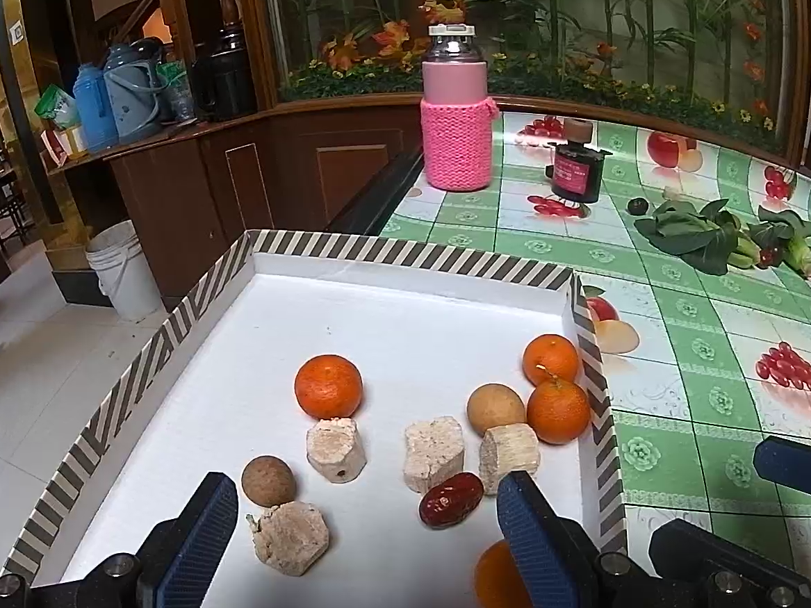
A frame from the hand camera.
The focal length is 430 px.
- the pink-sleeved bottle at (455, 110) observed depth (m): 0.369
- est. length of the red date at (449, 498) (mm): 28
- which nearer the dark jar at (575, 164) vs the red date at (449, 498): red date
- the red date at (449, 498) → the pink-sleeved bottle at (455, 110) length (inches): 14.8
